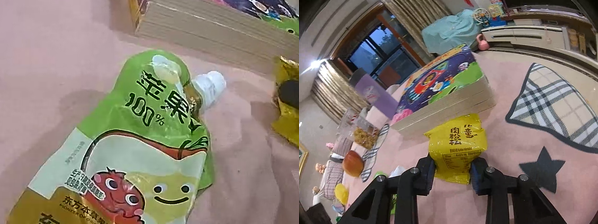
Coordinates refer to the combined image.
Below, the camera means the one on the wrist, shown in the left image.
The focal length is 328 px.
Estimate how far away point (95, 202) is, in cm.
9.8
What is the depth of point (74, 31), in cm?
21.4
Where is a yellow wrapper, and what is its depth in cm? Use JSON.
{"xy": [298, 116], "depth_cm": 19.2}
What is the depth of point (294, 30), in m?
0.246
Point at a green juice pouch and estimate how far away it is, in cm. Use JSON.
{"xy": [123, 174], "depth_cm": 11.0}
